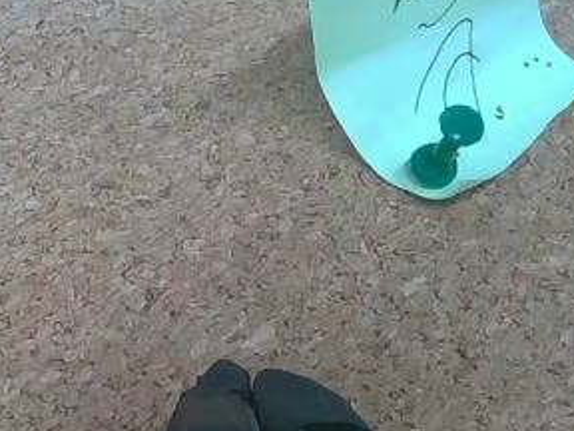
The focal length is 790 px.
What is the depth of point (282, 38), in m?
0.143
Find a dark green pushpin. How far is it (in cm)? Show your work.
Position in the image: (433, 164)
Opposite edges: (420, 184), (474, 109)
Span in pixels = √((474 − 420)² + (184 − 109)²) = 92 px
Physical span ≈ 1.4 cm
Distance = focal length × physical span / span in pixels = 790 × 1.4 / 92 = 12.0 cm
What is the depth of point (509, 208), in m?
0.125
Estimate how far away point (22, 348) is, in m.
0.108
